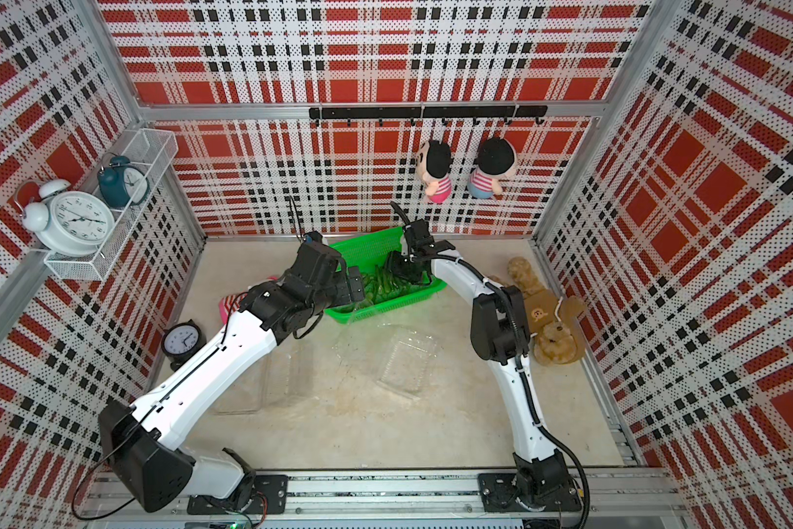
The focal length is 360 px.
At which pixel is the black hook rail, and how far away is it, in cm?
(378, 113), 89.8 cm
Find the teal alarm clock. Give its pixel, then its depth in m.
(122, 184), 0.723 m
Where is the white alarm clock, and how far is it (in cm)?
(65, 222), 62.3 cm
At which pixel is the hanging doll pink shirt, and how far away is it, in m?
(434, 157), 0.966 m
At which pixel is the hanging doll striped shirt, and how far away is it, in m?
(496, 159), 0.940 m
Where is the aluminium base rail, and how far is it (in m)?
(326, 515), 0.735 m
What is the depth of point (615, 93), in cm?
86.8
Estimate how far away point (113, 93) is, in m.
0.852
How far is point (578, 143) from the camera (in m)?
1.007
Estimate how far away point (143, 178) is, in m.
0.776
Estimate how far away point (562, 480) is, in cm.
66.2
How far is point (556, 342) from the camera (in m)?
0.892
